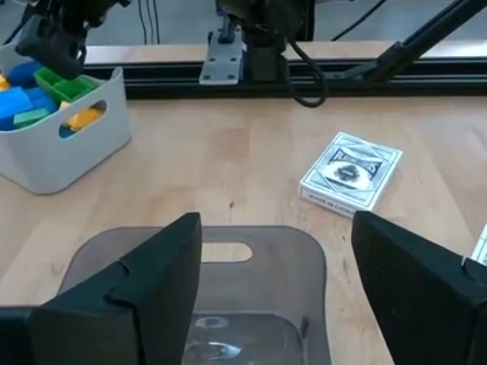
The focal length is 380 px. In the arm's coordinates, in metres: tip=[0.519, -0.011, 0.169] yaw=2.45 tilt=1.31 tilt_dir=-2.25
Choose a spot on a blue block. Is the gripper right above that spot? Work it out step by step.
Blue block: at (8, 102)
Spot straight below the gripper: below the image
Offset right in the image ≈ -0.247 m
Offset up in the image ≈ 0.262 m
Image right, in the arm's axes = (cos(yaw), sin(yaw)) = (cos(2.45), sin(2.45)) = (-0.770, 0.638)
Image up, in the arm's axes = (-sin(yaw), cos(yaw)) = (-0.638, -0.770)
Move = offset right * image right + offset up * image up = -0.247 * (-0.770, 0.638) + 0.262 * (-0.638, -0.770) = (0.023, -0.359) m
Target = tip + move = (0.519, -0.011) + (0.023, -0.359) = (0.542, -0.370) m
Distance to move = sqrt(0.023^2 + (-0.359)^2) = 0.360 m
Lined up (within 0.02 m)? 0.360 >= 0.02, so no
